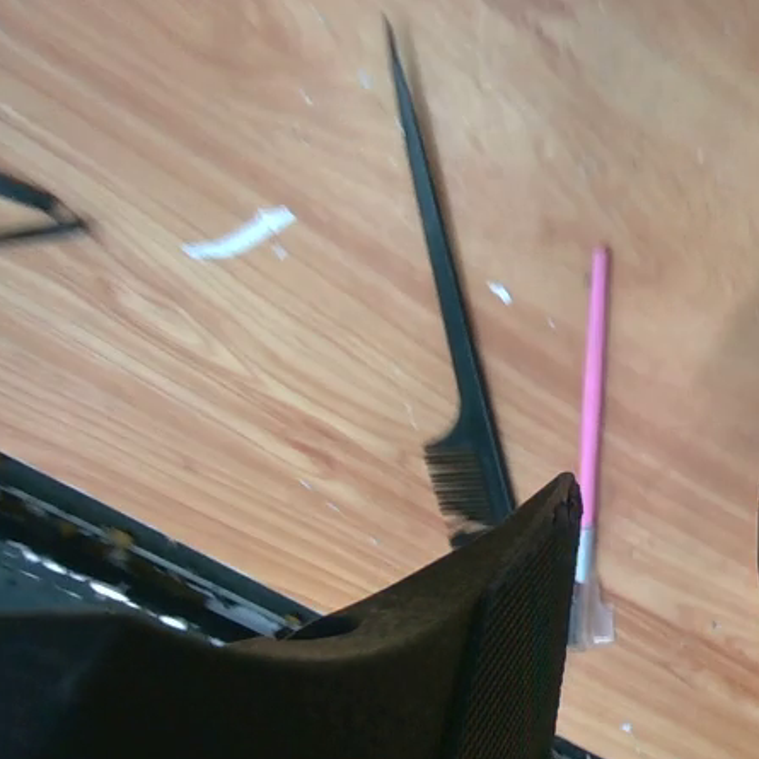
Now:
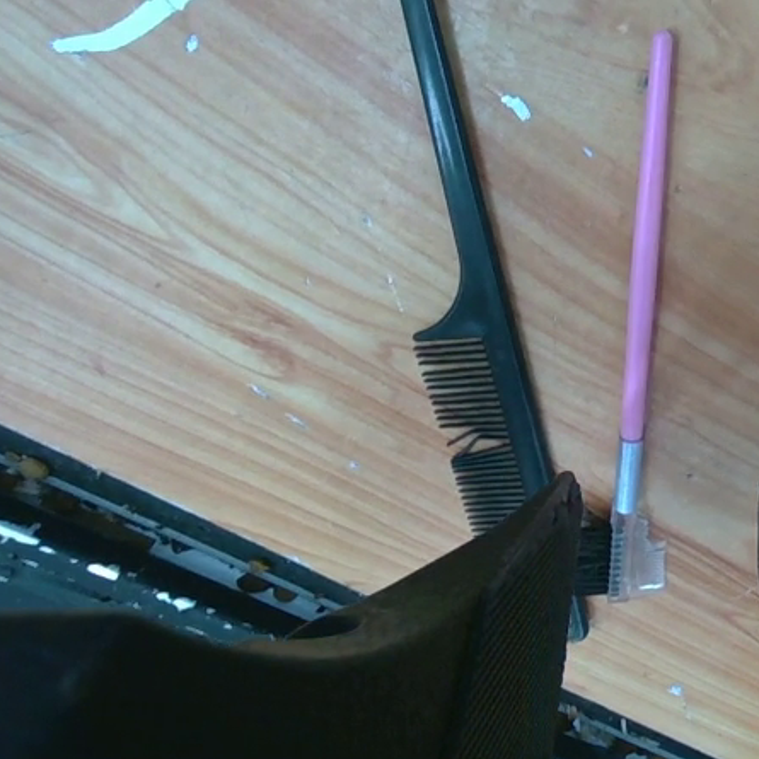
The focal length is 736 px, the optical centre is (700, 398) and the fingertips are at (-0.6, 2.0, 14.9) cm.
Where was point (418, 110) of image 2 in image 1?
[432, 293]
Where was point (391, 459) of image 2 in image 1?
[403, 537]
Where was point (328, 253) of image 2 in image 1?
[364, 388]
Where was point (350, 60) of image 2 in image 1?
[387, 262]
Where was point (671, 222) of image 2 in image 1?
[609, 370]
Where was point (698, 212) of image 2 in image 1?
[629, 364]
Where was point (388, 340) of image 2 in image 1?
[404, 450]
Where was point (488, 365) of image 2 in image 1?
[479, 471]
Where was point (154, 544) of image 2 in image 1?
[209, 601]
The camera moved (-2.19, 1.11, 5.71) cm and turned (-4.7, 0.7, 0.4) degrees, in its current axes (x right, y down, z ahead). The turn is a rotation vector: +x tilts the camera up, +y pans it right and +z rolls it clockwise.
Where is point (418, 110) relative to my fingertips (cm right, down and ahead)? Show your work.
Match in image 1: (432, 293)
Lens distortion: small
With the camera's turn undone = (432, 293) rotated by (4.7, -0.7, -0.4) degrees = (417, 232)
Shift in y = 232 - 110 = 122 px
Pixels from centre = 232 - 398 = -166 px
Depth = (focal length * move down - pixels from centre * move ahead) / shift = (736 * 1.11 - (-166) * 5.71) / 122 = (816.96 - (-947.86)) / 122 = 1764.82 / 122 = 14.5 cm
Right of the camera = (x - centre x) * depth / focal length = (418 - 700) * 14.5 / 736 = -5.6 cm
Down from the camera = (y - centre y) * depth / focal length = (110 - 398) * 14.5 / 736 = -5.7 cm
Offset = (right, down, depth) - fingertips = (-5.6, -5.7, 14.5) - (-0.6, 2.0, 14.9) = (-5.0, -7.7, -0.4) cm
Is that point where the fingertips would close? no
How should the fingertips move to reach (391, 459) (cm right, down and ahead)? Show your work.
Match in image 1: (403, 537)
Lens distortion: small
With the camera's turn undone = (403, 537) rotated by (4.7, -0.7, -0.4) degrees = (397, 478)
Shift in y = 478 - 459 = 19 px
Pixels from centre = 478 - 398 = 80 px
Depth = (focal length * move down - pixels from centre * move ahead) / shift = (736 * 1.11 - 80 * 5.71) / 19 = (816.96 - 456.8) / 19 = 360.16 / 19 = 19.0 cm
Right of the camera = (x - centre x) * depth / focal length = (391 - 700) * 19.0 / 736 = -8.0 cm
Down from the camera = (y - centre y) * depth / focal length = (459 - 398) * 19.0 / 736 = 1.6 cm
Offset = (right, down, depth) - fingertips = (-8.0, 1.6, 19.0) - (-0.6, 2.0, 14.9) = (-7.4, -0.4, 4.1) cm
Is that point where the fingertips would close? no
